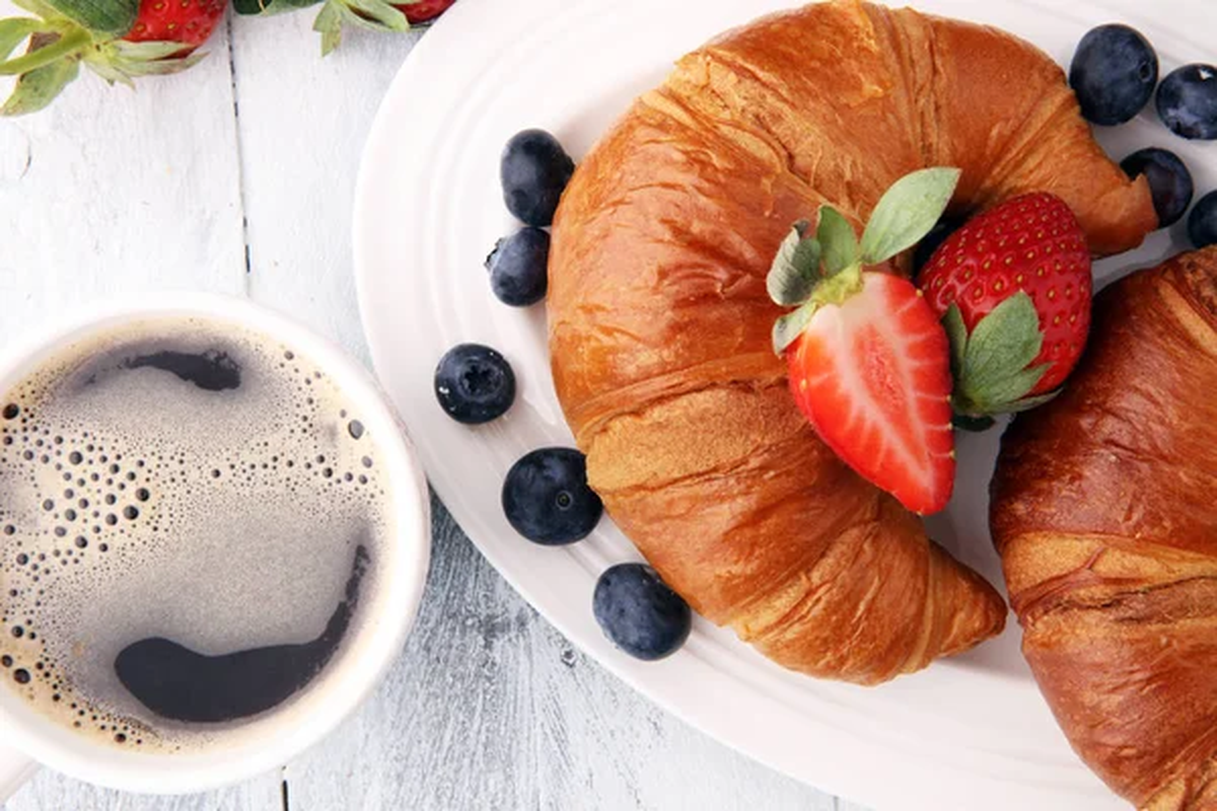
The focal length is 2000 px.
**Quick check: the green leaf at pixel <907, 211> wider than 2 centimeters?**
No

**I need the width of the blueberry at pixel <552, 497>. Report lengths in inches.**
0.7 inches

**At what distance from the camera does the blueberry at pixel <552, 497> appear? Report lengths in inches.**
14.1 inches

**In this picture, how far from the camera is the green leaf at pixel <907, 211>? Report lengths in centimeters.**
31.5 centimeters

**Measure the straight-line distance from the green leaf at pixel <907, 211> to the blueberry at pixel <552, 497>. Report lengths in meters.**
0.086 meters

